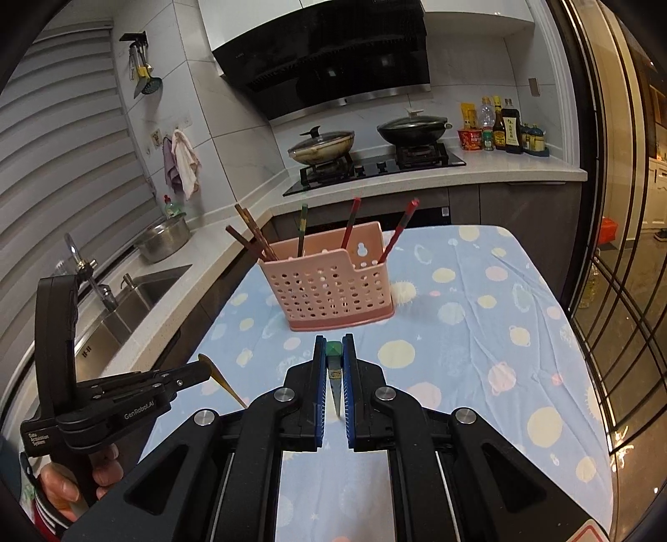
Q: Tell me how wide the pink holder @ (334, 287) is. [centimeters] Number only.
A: 17.8
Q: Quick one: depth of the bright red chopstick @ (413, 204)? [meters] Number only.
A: 0.274
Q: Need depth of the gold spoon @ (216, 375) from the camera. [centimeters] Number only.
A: 20.8
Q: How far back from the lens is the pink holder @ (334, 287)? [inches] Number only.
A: 15.1
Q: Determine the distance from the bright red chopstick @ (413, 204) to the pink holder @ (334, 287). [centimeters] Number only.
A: 17.0
